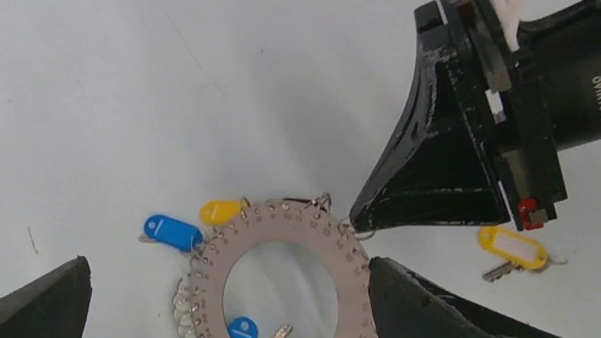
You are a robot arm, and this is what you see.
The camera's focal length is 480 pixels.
<question>Which way must you shift to be aligned with the blue key tag at (244, 331): left or right?</question>
<answer>Right</answer>
<question>does the yellow key at (504, 243) fall within 50 centimeters of gripper tips
Return a boolean.</question>
<answer>True</answer>
<question>What's the depth of the blue key tag at (244, 331) in this frame (centimetres)?</question>
<answer>About 34.2 centimeters</answer>
